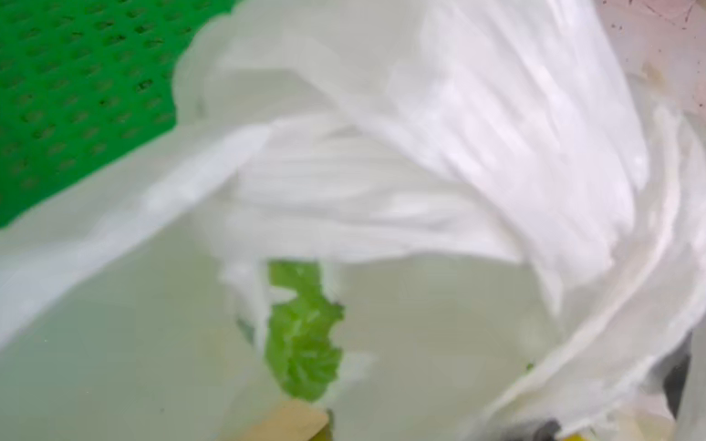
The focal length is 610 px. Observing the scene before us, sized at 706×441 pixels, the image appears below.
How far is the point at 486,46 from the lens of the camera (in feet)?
0.228

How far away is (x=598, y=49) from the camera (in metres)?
0.075

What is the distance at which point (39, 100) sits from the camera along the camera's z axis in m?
0.268

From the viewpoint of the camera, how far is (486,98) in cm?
7.1

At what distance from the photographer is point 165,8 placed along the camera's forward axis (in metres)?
0.280

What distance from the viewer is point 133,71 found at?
27.8 centimetres
